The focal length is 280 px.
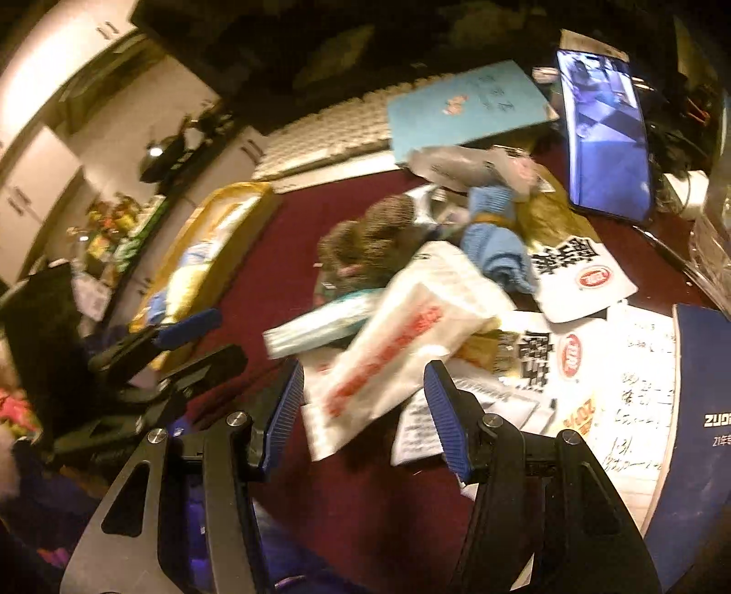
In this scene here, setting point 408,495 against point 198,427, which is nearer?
point 408,495

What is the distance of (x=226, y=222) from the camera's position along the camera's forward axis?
13.40 inches

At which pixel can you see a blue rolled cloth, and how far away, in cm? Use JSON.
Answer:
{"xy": [498, 238], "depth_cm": 14.5}

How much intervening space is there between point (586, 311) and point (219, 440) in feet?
0.593

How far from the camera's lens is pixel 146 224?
32.04 inches

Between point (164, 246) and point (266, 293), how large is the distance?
3.029 feet

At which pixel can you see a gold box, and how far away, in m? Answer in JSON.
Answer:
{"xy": [219, 238], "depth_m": 0.323}

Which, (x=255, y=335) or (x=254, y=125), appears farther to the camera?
(x=254, y=125)

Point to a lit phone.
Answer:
[603,133]

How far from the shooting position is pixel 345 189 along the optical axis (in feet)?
1.022

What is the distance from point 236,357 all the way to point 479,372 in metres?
0.132

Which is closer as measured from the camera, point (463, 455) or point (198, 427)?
point (463, 455)

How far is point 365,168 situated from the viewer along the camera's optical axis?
1.020ft

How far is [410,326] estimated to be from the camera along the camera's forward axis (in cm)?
13.0

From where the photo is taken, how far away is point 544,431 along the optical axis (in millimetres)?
113

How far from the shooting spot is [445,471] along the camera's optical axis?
130mm

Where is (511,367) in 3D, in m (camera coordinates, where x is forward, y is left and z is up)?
(0.137, -0.082, -0.037)

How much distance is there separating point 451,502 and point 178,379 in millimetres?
160

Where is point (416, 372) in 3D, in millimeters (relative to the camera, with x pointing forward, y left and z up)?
(133, -27, -35)

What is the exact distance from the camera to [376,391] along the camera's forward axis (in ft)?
0.457
